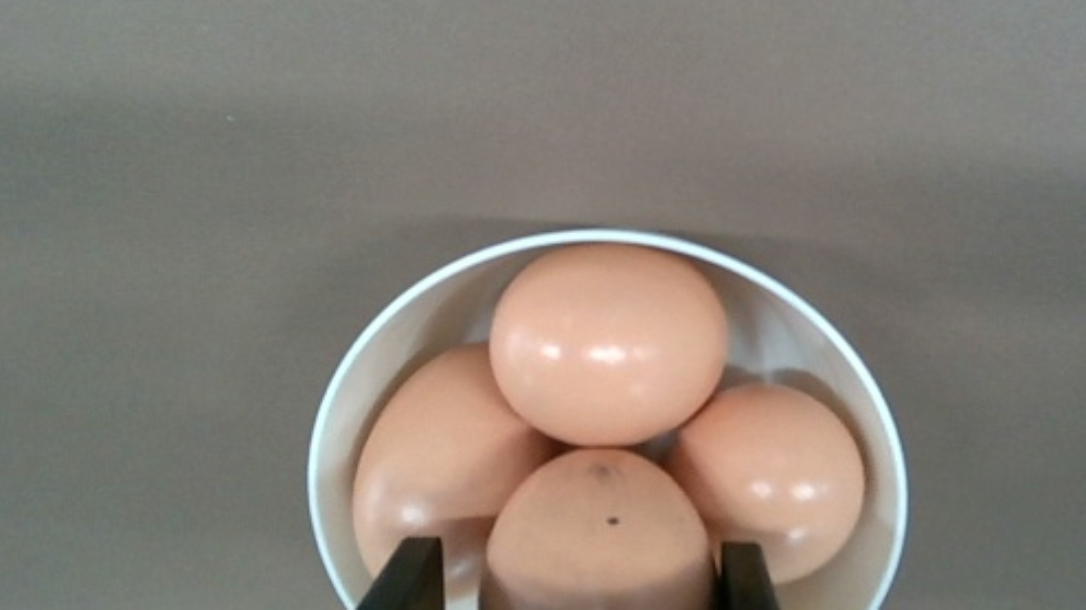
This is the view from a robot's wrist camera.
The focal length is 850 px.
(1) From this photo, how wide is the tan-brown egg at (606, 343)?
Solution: roughly 0.046 m
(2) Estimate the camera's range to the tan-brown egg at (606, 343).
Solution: roughly 0.156 m
